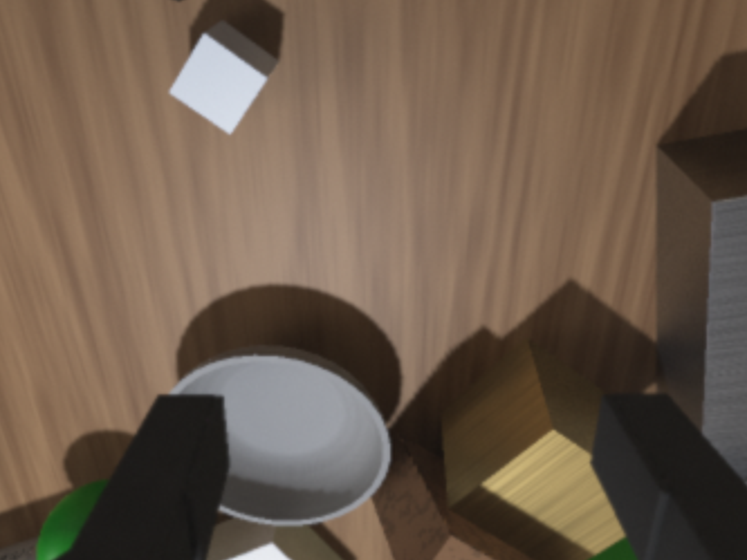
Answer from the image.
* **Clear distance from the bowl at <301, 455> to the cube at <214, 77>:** 9 cm
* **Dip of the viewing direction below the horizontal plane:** 58 degrees
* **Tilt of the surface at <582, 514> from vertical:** 90 degrees
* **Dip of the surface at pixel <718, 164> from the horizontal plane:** 90 degrees
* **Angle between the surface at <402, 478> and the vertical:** 0 degrees
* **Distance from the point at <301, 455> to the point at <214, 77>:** 18 cm
